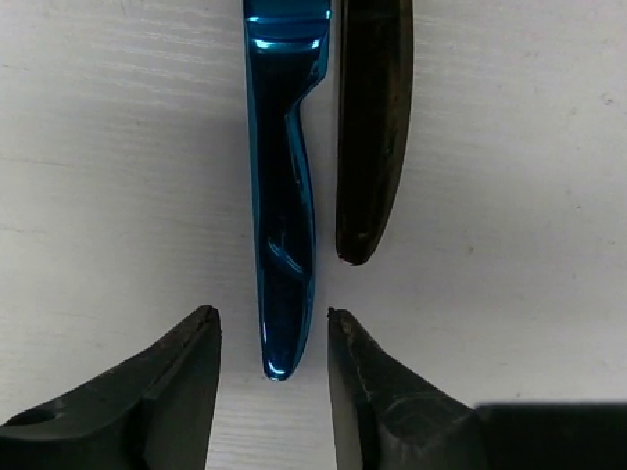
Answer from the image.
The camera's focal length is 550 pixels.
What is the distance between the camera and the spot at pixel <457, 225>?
Looks like 6.1 in.
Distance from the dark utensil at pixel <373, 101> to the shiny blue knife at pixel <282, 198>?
Approximately 1.4 in.
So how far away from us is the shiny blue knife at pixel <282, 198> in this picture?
5.8 in or so.
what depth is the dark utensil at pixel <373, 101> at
The dark utensil at pixel <373, 101> sits about 5.2 in away.
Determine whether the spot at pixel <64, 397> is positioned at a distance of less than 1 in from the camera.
no
